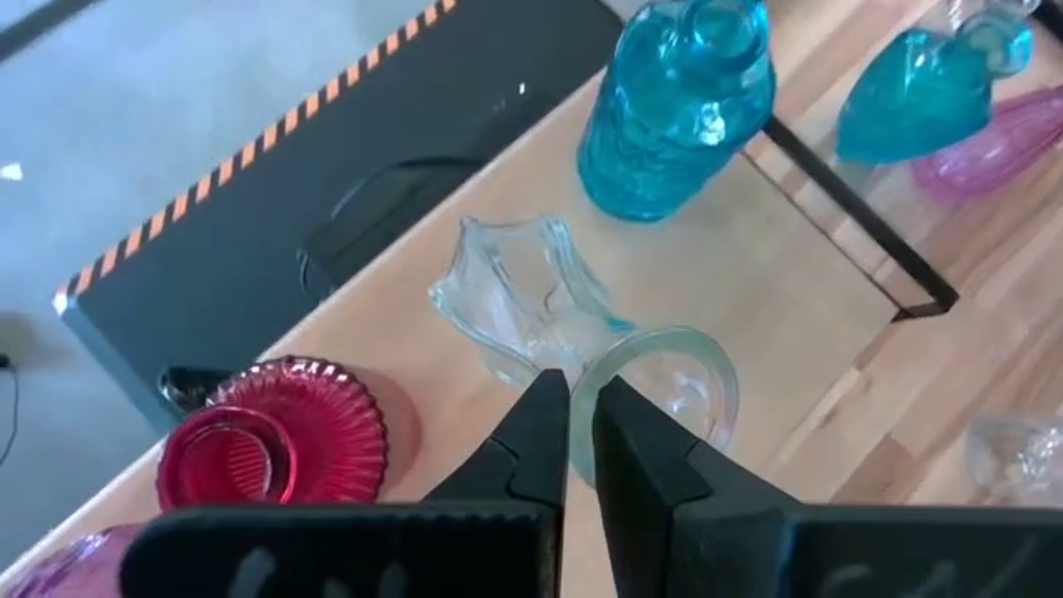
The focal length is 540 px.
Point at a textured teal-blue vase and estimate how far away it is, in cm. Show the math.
Position in the image: (688, 83)
Endpoints: (605, 79), (755, 133)
Span in the image = √((755 - 605)² + (133 - 79)²) = 159 px
Physical span ≈ 5.8 cm
Distance = focal length · physical span / span in the image = 540 · 5.8 / 159 = 19.7 cm
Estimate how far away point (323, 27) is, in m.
1.34
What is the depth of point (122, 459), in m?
1.14
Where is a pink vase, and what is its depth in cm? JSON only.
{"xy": [965, 171], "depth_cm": 42.1}
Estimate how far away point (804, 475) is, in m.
0.40
